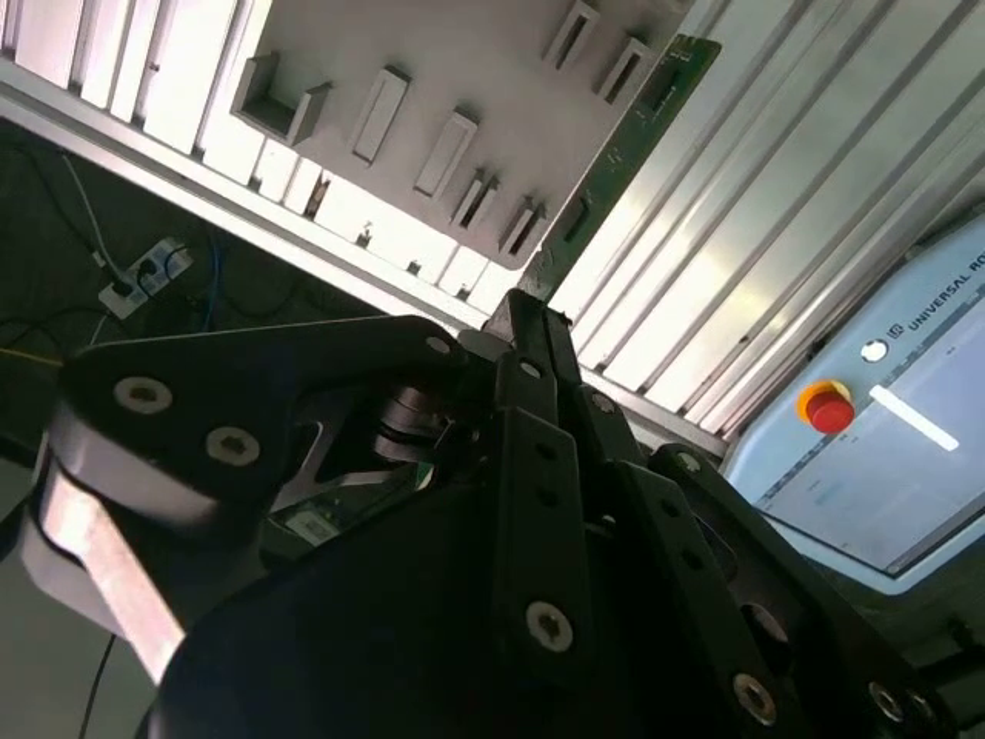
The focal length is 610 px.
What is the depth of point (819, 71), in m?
0.360
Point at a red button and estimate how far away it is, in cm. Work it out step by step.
Position in the image: (828, 408)
Endpoints: (807, 412), (853, 412)
Span in the image = 853 − 807 = 46 px
Physical span ≈ 3.0 cm
Depth = focal length × physical span / span in the image = 610 × 3.0 / 46 = 39.8 cm
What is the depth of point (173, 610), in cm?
6.4
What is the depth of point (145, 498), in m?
0.069
